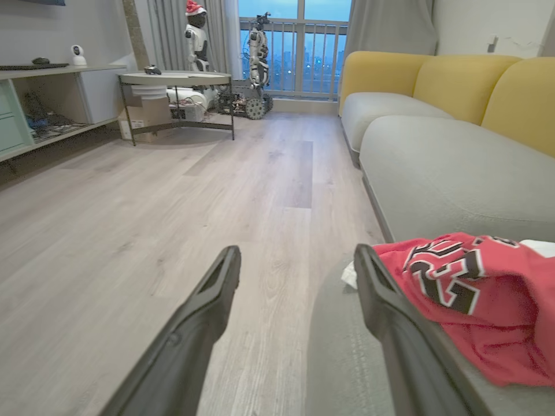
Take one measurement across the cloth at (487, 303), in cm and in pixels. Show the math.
Real size ≈ 12.0 cm
Opposite edges: (481, 371), (493, 237)
Size in pixels = √((493 − 481)² + (371 − 237)²) = 135 px
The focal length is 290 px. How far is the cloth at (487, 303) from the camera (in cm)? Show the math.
Depth = focal length × real size / size in pixels = 290 × 12.0 / 135 = 25.8 cm
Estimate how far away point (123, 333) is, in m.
0.71
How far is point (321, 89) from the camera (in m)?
3.70
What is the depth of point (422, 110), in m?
1.68
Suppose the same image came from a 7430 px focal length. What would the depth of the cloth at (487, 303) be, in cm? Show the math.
Depth = focal length × real size / size in pixels = 7430 × 12.0 / 135 = 660.4 cm
